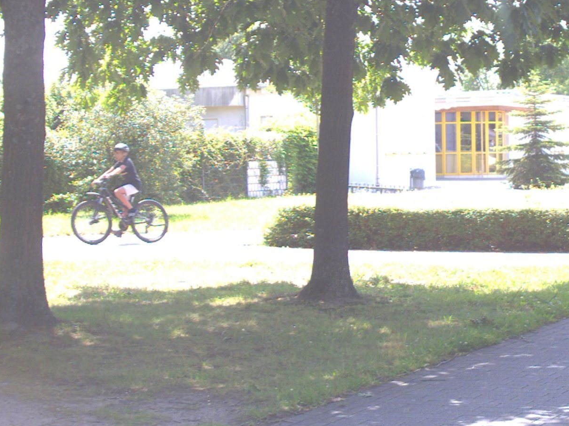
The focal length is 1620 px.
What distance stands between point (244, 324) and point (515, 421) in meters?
4.94

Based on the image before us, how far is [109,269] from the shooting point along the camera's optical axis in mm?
19505

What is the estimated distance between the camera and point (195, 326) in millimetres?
13930

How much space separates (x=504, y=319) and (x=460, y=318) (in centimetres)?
39

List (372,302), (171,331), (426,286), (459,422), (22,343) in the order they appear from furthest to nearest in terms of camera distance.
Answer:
(426,286) → (372,302) → (171,331) → (22,343) → (459,422)

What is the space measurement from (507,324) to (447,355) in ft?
6.04

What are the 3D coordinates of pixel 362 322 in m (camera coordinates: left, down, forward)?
(-0.68, 0.95, 14.22)

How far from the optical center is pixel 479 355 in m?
12.5

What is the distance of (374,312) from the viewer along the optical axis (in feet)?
48.6

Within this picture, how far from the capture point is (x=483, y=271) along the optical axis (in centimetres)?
1947

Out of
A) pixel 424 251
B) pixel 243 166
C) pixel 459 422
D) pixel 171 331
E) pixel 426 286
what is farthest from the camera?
pixel 243 166

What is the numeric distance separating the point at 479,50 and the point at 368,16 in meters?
1.16

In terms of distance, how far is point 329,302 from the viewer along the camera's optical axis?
15397mm

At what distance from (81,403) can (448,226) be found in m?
13.5

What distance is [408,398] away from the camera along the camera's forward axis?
34.5 feet

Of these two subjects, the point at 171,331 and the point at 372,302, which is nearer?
the point at 171,331

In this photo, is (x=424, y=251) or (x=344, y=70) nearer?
(x=344, y=70)

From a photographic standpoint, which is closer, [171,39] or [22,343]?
[22,343]

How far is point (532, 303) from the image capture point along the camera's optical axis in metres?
15.8

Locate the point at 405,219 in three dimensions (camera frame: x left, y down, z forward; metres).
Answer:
(-1.75, 0.10, 23.38)

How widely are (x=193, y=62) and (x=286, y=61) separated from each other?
1.66m

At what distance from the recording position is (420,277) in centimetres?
1935

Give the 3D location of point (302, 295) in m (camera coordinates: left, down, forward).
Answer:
(-0.17, 0.80, 15.81)
